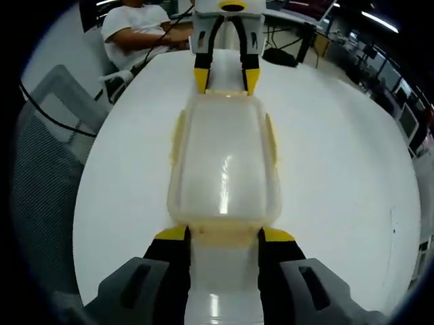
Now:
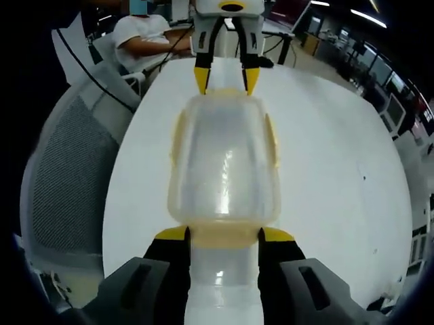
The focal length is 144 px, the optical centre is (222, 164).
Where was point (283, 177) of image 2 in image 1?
hidden
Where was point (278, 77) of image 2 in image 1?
[306, 81]
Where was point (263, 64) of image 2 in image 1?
[281, 60]
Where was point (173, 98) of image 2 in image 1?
[145, 114]
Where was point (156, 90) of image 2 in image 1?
[128, 98]
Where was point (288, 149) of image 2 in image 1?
[327, 223]
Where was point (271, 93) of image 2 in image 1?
[302, 108]
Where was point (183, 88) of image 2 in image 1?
[163, 95]
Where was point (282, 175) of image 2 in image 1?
hidden
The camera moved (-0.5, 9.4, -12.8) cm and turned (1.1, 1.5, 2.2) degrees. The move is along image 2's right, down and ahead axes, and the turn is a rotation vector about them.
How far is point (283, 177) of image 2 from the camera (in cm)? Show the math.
Same point in image 1: hidden, so can't triangulate
Estimated depth: about 22.9 cm
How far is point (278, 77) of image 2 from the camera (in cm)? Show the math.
Same point in image 1: (306, 81)
Lens distortion: too large to triangulate
Estimated depth: about 38.7 cm
